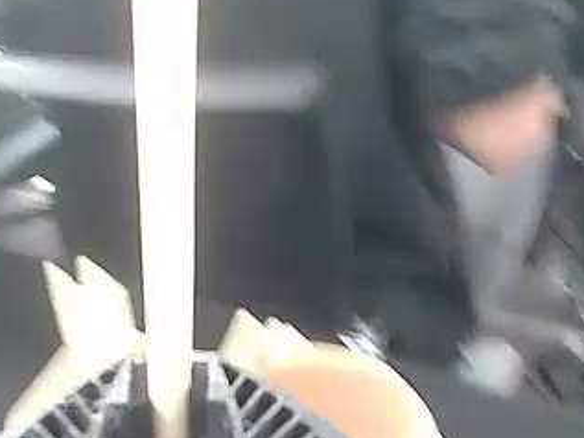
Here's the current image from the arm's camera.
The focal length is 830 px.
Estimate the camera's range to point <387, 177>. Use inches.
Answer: It's roughly 25.1 inches from the lens.
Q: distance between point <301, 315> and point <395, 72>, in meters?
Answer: Around 0.207 meters.
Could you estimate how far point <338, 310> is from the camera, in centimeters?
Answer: 67.0 centimeters.
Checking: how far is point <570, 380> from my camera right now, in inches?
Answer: Point <570, 380> sits about 54.7 inches away.
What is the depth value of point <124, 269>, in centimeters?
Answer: That's 64.8 centimeters.
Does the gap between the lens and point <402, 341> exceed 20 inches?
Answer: yep
